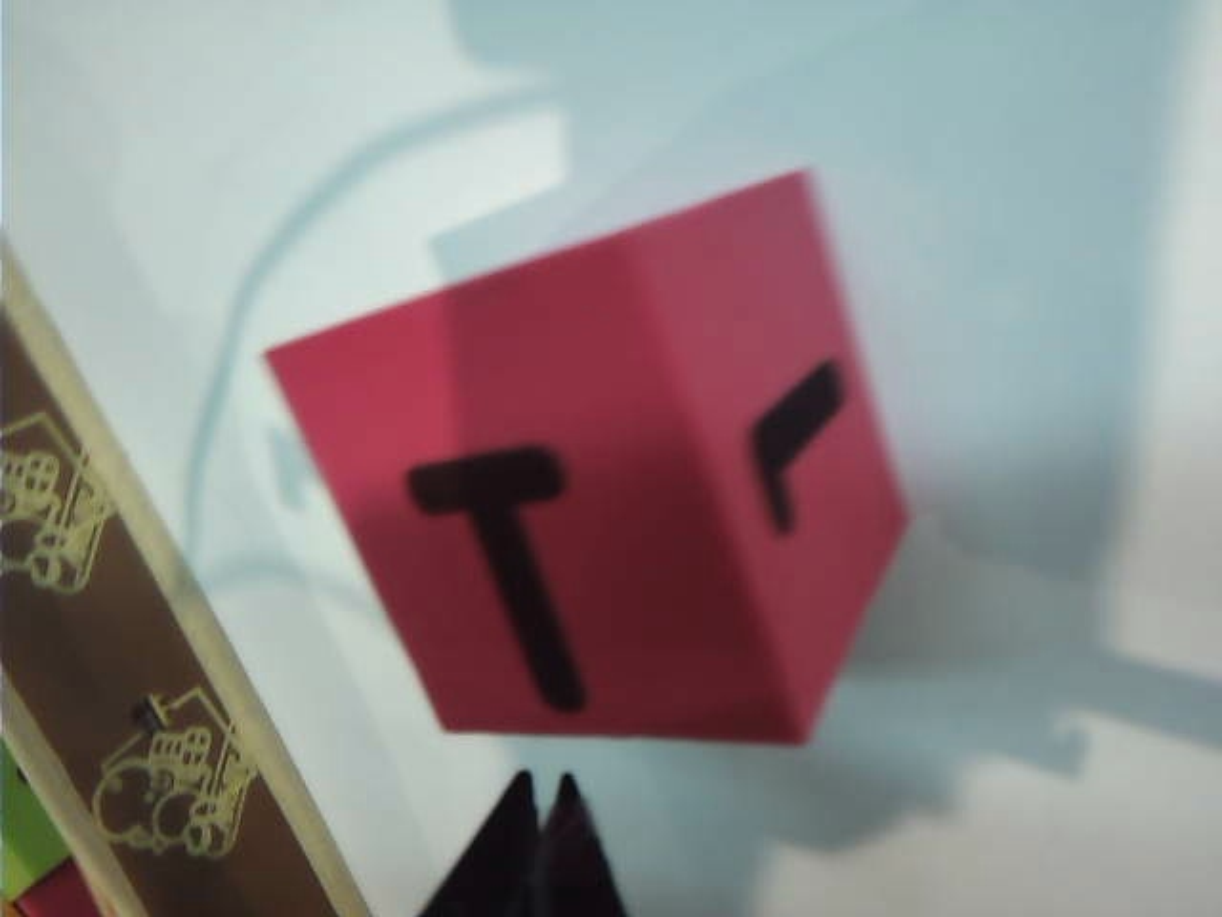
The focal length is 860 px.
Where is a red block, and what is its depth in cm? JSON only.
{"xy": [600, 457], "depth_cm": 7.9}
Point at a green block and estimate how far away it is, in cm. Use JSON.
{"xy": [31, 841], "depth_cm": 20.2}
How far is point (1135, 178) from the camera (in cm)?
9.5
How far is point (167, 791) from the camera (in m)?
0.204
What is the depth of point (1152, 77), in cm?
9.1
